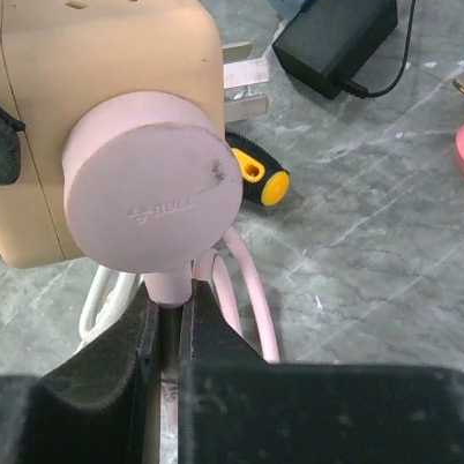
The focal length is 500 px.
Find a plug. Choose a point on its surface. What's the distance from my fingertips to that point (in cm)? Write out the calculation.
Where the fingertips would meet: pixel (181, 291), depth ≈ 14.9 cm
Plug: pixel (345, 22), depth ≈ 22.6 cm
Forward = object depth − fingertip depth = 22.6 − 14.9 = 7.7 cm
Right of the fingertips ≈ 7.1 cm
Down from the fingertips ≈ -11.2 cm
Total distance = √(forward² + right² + down²) = √(7.7² + 7.1² + (-11.2)²) = 15.3 cm
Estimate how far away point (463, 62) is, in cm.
22.7
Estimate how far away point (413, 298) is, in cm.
21.3
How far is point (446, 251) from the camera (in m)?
0.212
